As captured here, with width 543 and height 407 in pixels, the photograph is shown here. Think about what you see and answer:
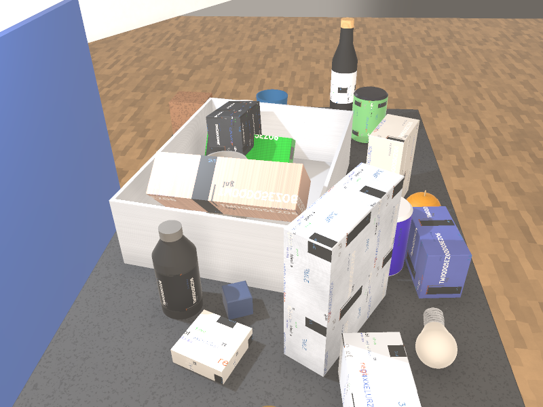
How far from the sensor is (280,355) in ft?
2.069

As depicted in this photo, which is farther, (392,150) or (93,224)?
(93,224)

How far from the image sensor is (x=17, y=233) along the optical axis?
0.996 metres

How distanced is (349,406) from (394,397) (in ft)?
0.170

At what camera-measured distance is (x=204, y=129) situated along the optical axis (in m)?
1.013

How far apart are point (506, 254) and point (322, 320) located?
1604 mm

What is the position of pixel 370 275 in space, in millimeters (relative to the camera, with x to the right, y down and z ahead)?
(126, 92, 624)

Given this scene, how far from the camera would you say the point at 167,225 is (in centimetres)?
63.2

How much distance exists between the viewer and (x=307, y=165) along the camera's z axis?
102.6 centimetres

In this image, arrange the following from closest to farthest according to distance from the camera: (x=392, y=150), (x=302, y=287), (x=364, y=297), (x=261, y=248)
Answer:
(x=302, y=287), (x=364, y=297), (x=261, y=248), (x=392, y=150)

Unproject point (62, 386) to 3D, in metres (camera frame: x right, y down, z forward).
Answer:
(-0.254, 0.222, 0.597)

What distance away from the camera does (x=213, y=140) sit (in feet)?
2.938

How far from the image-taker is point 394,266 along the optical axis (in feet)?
2.408

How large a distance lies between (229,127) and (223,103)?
0.167 metres

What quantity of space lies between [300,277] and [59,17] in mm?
922

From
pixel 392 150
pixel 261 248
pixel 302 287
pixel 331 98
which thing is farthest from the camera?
pixel 331 98

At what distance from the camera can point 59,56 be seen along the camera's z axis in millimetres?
1124

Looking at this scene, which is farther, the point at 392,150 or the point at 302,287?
the point at 392,150

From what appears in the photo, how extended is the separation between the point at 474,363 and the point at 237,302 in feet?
1.019

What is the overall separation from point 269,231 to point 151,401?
255 mm

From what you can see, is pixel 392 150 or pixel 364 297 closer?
pixel 364 297

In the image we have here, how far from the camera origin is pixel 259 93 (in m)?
1.086

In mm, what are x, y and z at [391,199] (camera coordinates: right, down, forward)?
(143, -5, 589)
